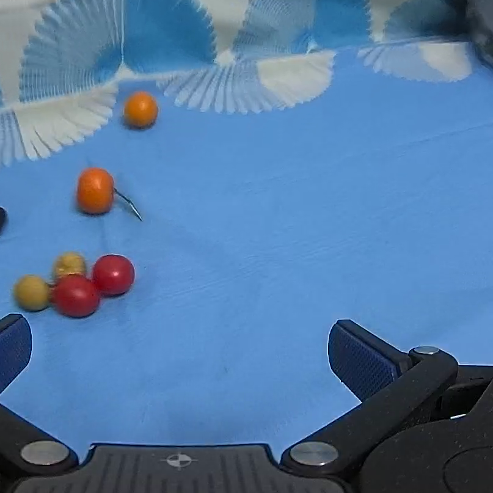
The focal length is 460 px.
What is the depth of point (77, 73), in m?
0.556
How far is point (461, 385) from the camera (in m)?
0.076
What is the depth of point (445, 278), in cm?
30.9
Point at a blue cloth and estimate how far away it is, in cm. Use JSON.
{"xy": [441, 214], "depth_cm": 36.3}
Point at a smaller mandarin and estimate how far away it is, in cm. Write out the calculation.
Location: (142, 107)
Endpoints: (141, 91), (141, 128)
Span in the image = 128 - 91 = 37 px
Physical span ~ 4.1 cm
Distance from the camera = focal length * physical span / span in the image = 460 * 4.1 / 37 = 51.0 cm
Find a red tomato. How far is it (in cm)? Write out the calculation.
Location: (112, 275)
Endpoints: (91, 275), (134, 275)
Span in the image = 134 - 91 = 43 px
Physical span ~ 3.0 cm
Distance from the camera = focal length * physical span / span in the image = 460 * 3.0 / 43 = 32.1 cm
